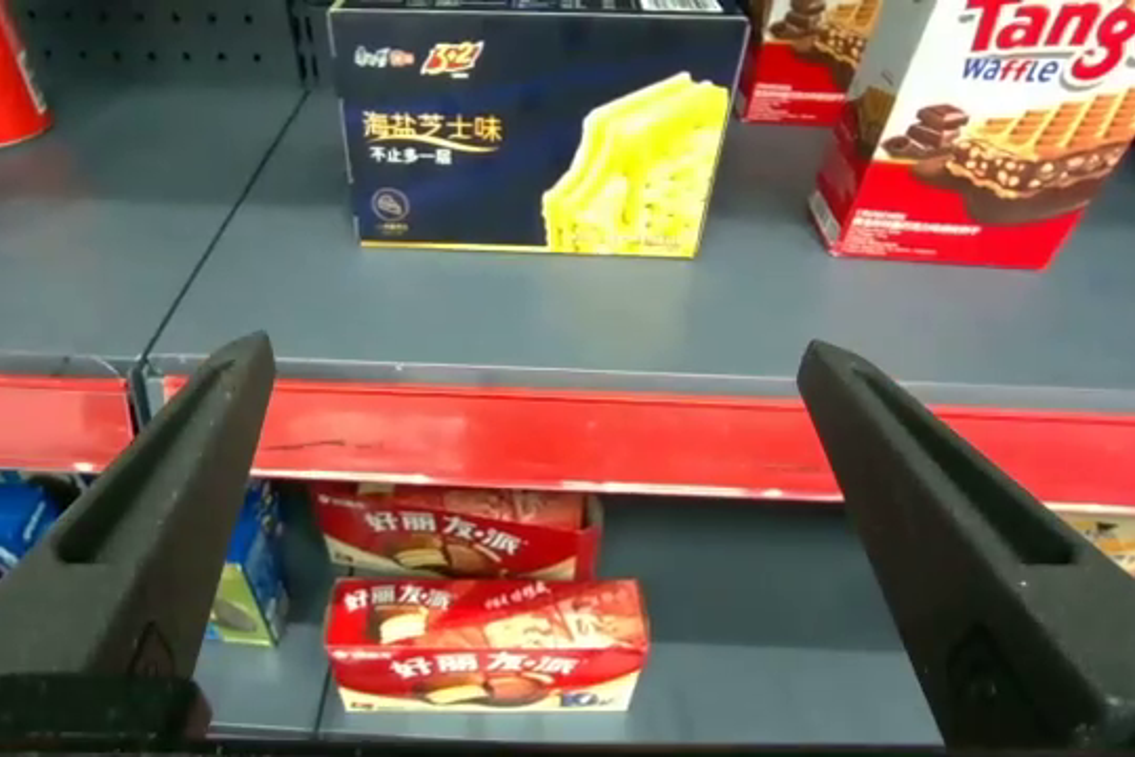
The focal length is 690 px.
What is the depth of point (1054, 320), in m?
0.300
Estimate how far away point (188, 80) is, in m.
0.475
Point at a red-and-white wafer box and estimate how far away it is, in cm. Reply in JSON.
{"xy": [1001, 127], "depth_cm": 28.4}
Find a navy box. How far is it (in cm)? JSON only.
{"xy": [539, 127], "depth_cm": 29.6}
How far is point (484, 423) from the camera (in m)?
0.276
